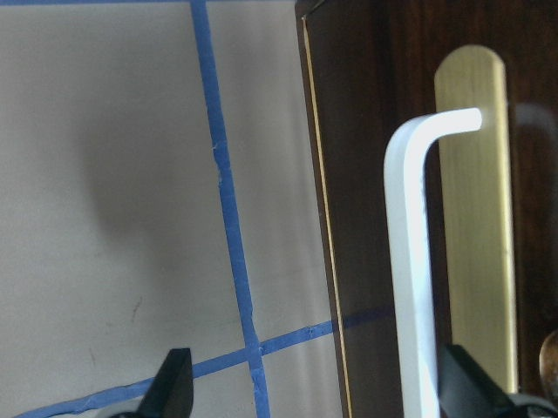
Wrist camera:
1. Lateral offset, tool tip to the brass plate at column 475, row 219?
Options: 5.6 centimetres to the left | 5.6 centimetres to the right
5.6 centimetres to the right
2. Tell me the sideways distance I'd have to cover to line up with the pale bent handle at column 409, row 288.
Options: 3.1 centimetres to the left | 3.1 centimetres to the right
3.1 centimetres to the right
